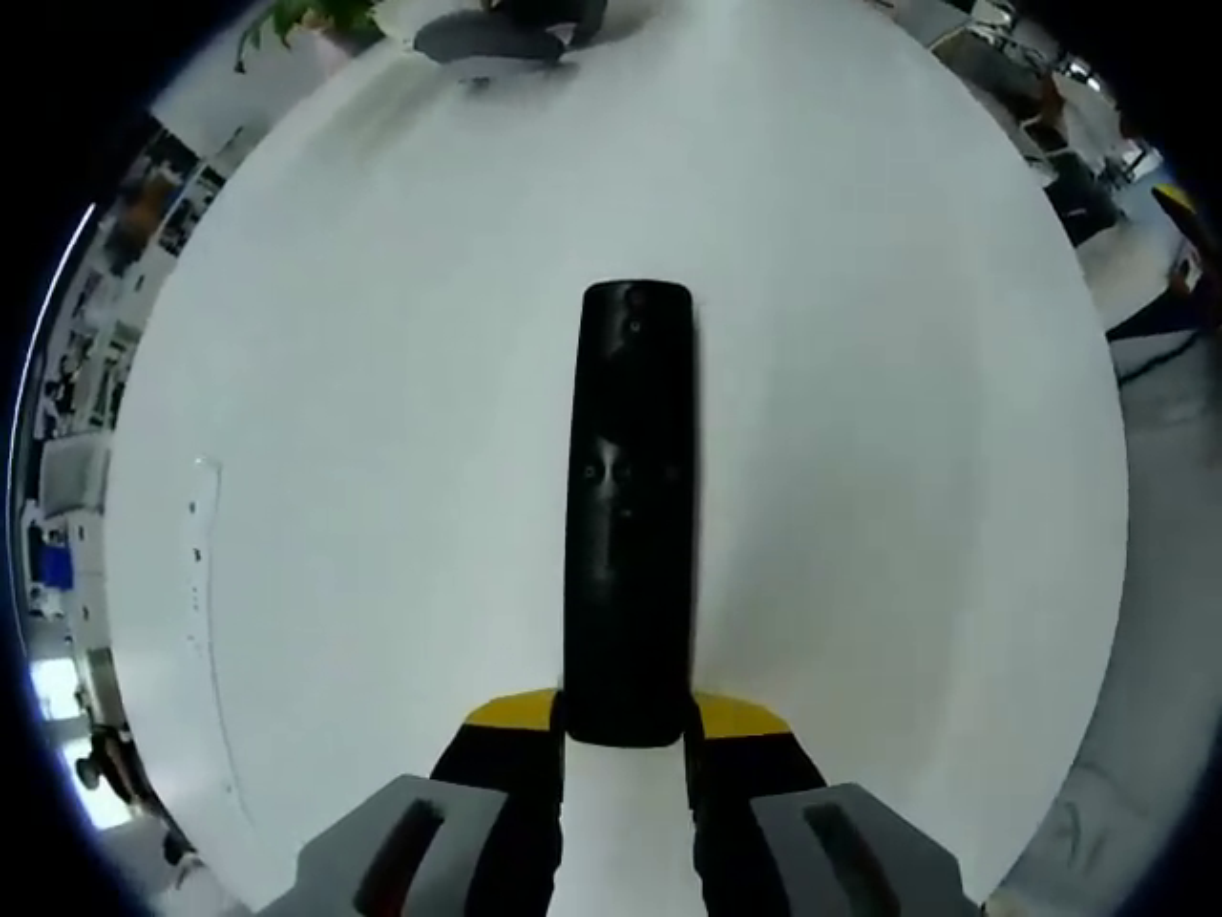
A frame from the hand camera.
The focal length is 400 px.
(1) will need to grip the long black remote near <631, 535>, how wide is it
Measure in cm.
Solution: Around 3.6 centimeters
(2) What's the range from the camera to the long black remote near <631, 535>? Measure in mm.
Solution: Around 110 millimeters
